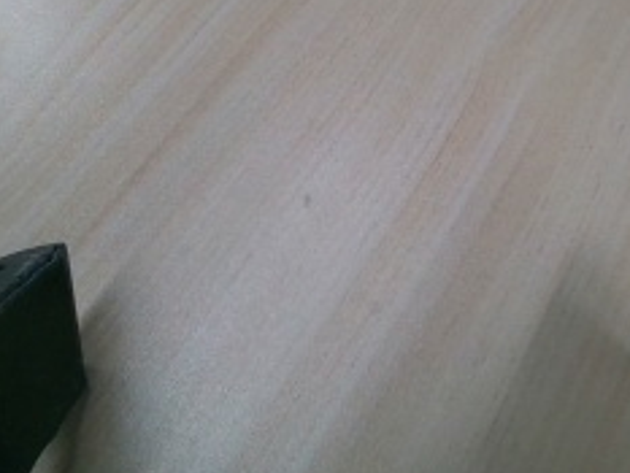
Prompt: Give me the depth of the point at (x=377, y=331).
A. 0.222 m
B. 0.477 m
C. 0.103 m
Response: C

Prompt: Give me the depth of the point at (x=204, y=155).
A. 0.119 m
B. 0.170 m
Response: A

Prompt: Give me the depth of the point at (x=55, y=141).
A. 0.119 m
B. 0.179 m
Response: A

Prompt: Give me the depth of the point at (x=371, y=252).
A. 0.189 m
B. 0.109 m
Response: B

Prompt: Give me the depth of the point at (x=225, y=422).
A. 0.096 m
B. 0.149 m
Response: A

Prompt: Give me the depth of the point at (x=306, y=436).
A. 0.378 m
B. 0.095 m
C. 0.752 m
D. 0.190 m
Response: B

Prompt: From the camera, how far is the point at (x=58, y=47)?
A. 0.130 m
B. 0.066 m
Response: A

